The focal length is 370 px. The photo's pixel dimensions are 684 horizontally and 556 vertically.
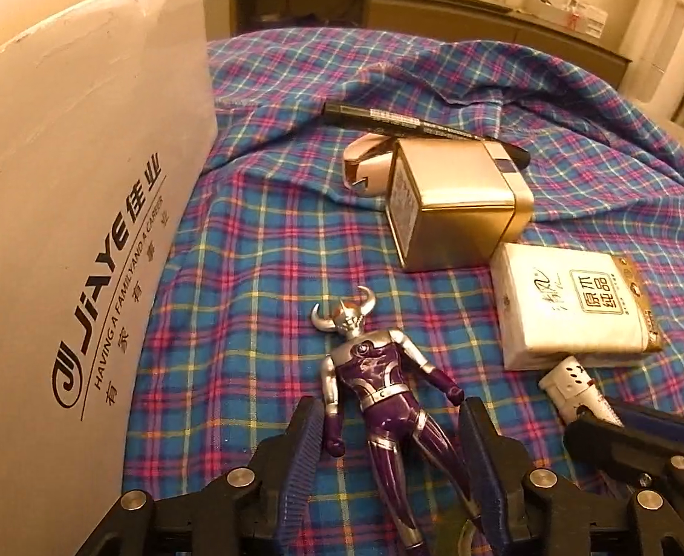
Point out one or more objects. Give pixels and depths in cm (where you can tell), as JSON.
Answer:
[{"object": "plaid-covered bed", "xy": [606, 163], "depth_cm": 23.8}, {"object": "white box", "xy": [49, 199]}]

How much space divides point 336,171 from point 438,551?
19.4 cm

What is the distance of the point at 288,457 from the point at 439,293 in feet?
0.342

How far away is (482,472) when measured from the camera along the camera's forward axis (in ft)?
0.256

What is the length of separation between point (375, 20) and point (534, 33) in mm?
618

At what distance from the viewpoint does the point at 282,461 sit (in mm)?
84

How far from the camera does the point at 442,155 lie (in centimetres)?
14.9

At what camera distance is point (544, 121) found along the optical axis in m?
0.275

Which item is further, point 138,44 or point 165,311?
point 165,311

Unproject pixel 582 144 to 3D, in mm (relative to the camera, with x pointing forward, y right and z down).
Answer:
(249, 194, -116)

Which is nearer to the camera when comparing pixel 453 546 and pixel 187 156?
pixel 453 546

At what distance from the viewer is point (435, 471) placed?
0.114 meters

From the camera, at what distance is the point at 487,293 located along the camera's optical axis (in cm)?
16.1

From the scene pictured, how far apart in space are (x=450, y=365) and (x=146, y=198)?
5.46 inches

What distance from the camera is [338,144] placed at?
236mm

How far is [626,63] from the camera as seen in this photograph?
109.1cm

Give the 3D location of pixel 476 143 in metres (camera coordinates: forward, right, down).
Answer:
(0.156, 0.060, -0.063)

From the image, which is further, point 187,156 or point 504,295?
point 187,156
